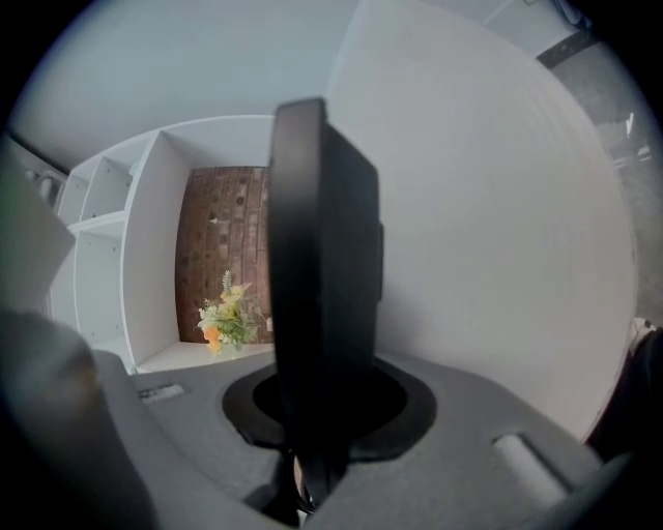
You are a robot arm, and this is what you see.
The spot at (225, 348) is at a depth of 12.1 in.
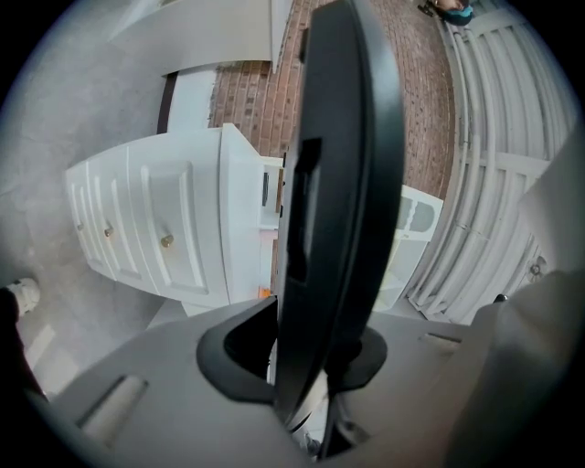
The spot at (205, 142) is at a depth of 6.7 in.
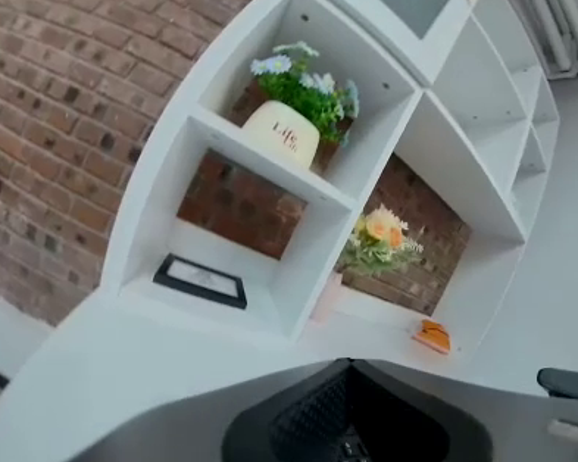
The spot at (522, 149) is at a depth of 16.4 in.
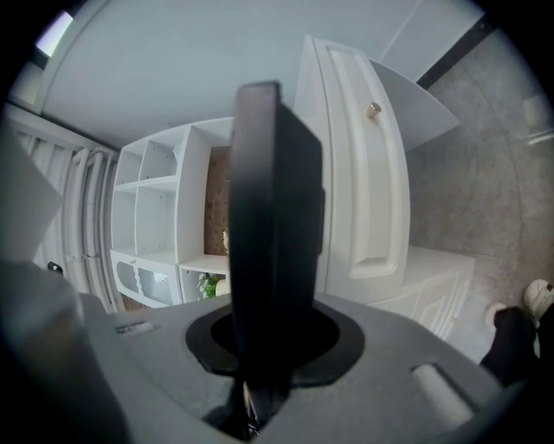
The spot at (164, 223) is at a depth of 29.2 in.
